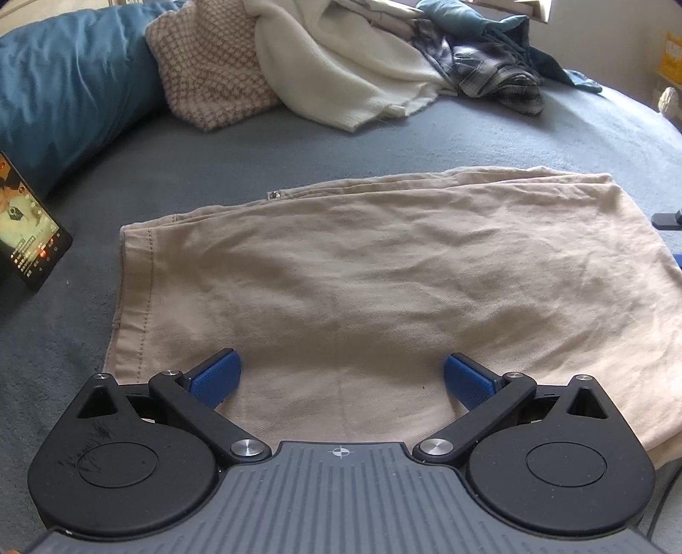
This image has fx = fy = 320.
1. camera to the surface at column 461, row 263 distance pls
6.6 inches
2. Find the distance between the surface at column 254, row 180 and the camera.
10.5 inches
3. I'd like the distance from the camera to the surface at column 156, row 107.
14.5 inches
